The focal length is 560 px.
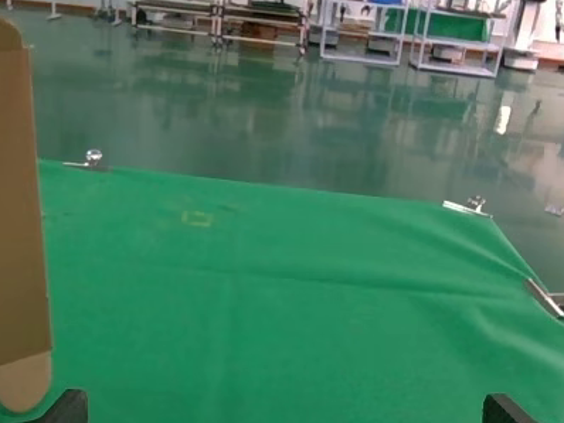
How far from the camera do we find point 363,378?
49.9cm

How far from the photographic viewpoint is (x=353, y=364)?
51.7 centimetres

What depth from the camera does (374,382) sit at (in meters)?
0.496

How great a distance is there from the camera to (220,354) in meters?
0.500

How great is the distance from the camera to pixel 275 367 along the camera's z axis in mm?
495

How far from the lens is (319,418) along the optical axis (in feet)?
1.460

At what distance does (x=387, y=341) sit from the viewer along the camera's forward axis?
1.825ft
